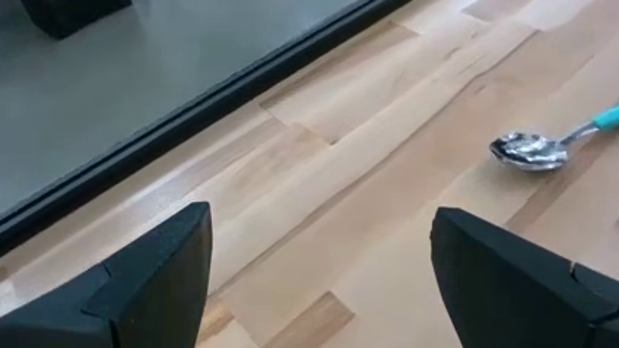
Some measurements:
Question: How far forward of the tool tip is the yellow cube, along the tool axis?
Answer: I can't answer that: there isn't a yellow cube in the photo.

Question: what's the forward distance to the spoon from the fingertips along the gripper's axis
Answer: About 217 mm.

